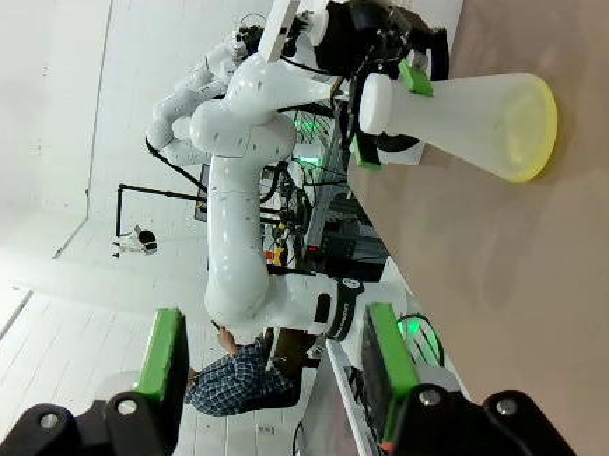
What distance is the point at <444, 413> from the camera at? Tell me briefly.
The camera is 4.2 inches from the point at <444, 413>.
Can you measure the point at <590, 301> to the point at <444, 413>? Tell me briefly.
Estimated: 12.4 inches.
Could you estimate how far the point at <126, 24> is from the camera? Tell me briefly.
I'd say 153.1 inches.
Tell which is farther away: the point at <59, 192> or the point at <590, 301>. Tell me briefly.
The point at <59, 192> is further.
